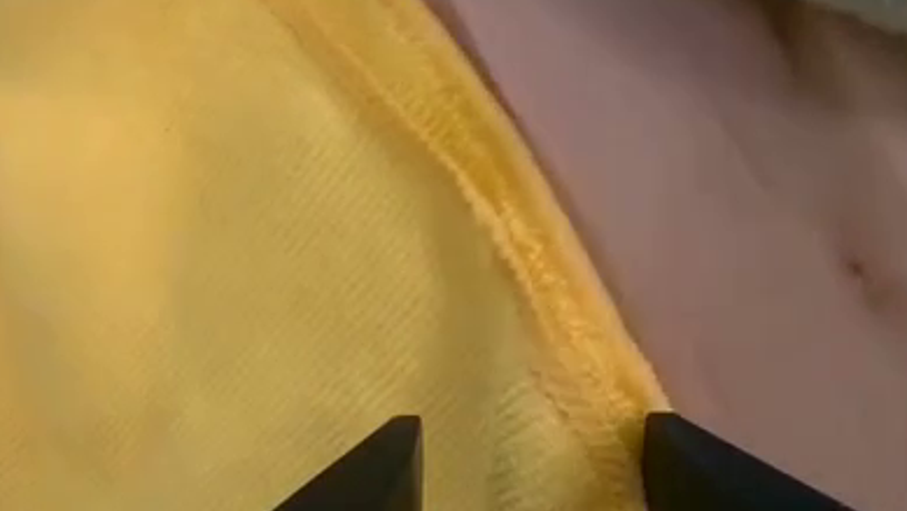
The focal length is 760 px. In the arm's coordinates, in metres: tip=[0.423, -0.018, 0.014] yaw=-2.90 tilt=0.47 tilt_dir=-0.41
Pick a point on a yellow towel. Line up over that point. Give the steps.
Yellow towel: at (143, 225)
Going straight down, the gripper lands at: (556, 433)
Gap right in the image ≈ -0.082 m
Gap up in the image ≈ 0.032 m
Image right, in the arm's axes = (cos(yaw), sin(yaw)) = (cos(-2.90), sin(-2.90)) = (-0.971, -0.239)
Image up, in the arm's axes = (-sin(yaw), cos(yaw)) = (0.239, -0.971)
Move = gap right × image right + gap up × image up = -0.082 × (-0.971, -0.239) + 0.032 × (0.239, -0.971) = (0.087, -0.011) m
Goal = tip + move = (0.423, -0.018) + (0.087, -0.011) = (0.510, -0.029) m
Distance to move = √(0.087² + (-0.011)²) = 0.088 m
Lined up before moving (within 0.02 m)? 0.088 ≥ 0.02, so no
